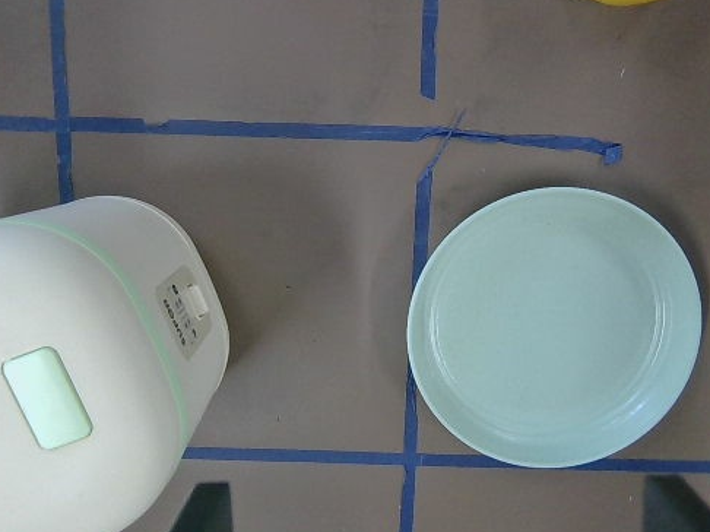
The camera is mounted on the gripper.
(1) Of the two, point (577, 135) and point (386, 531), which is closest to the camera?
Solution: point (577, 135)
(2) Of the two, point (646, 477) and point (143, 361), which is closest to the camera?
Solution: point (143, 361)
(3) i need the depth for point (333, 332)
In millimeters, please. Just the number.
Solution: 485
